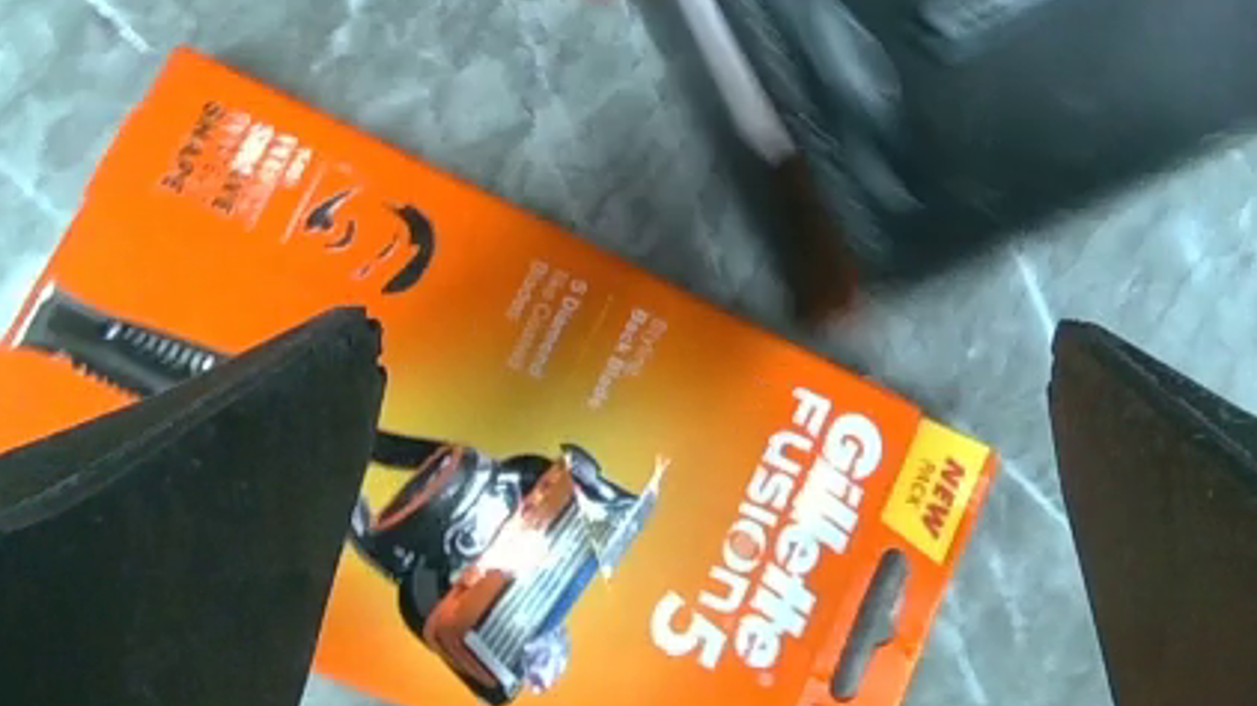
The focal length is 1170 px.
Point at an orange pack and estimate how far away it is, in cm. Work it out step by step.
Position in the image: (653, 552)
Endpoints: (56, 257), (906, 682)
Size in pixels = sqrt((906 - 56)^2 + (682 - 257)^2) = 950 px
Actual size: about 20.0 cm
Depth = focal length * actual size / size in pixels = 1170 * 20.0 / 950 = 24.6 cm
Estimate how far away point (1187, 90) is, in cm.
24.6
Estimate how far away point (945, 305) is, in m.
0.300
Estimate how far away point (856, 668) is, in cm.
26.2
